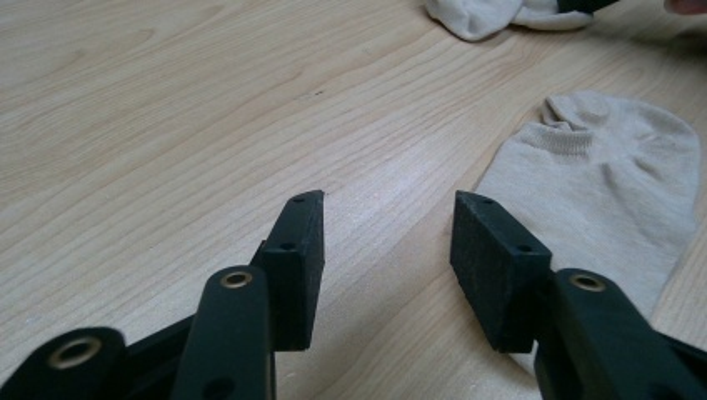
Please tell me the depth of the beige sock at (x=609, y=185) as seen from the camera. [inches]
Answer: 6.8
